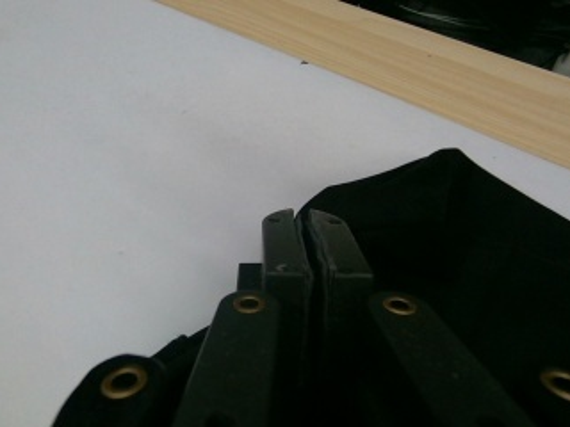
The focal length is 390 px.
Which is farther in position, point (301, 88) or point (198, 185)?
point (301, 88)

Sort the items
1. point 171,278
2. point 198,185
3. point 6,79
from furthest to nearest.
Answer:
point 6,79 > point 198,185 > point 171,278

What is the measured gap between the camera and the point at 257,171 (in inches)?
6.16

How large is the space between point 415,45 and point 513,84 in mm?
60

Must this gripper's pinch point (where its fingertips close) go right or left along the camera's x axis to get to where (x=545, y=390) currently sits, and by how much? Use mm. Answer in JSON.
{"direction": "right", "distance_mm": 33}

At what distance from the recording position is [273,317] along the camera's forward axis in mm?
66

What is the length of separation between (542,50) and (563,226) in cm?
150.0

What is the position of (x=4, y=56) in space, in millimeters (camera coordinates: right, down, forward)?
(-149, -84, 195)

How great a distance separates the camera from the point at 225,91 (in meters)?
0.183

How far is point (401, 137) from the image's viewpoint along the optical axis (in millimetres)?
168

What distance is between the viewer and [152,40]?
0.204 meters

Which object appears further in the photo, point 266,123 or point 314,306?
point 266,123

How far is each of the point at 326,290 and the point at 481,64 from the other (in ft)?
0.705

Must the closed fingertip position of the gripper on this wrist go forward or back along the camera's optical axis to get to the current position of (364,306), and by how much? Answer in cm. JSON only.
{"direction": "back", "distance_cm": 4.1}

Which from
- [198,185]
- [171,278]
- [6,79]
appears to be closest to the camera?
[171,278]

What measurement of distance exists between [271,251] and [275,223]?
16mm

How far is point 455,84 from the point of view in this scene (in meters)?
0.222

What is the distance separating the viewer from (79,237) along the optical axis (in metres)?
0.138

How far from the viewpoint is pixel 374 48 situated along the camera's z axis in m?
0.239

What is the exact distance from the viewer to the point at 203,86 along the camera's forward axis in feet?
0.605

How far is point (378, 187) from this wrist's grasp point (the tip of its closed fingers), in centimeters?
4.8

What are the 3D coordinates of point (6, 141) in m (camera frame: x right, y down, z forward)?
(-0.123, -0.032, 0.163)

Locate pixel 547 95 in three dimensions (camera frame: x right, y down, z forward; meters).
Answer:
(0.143, -0.065, 0.218)

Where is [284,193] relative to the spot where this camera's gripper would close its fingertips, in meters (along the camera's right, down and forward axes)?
(-0.002, -0.014, 0.038)

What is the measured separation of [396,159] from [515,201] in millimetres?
45

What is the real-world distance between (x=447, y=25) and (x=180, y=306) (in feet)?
5.082

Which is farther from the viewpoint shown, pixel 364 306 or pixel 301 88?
pixel 301 88
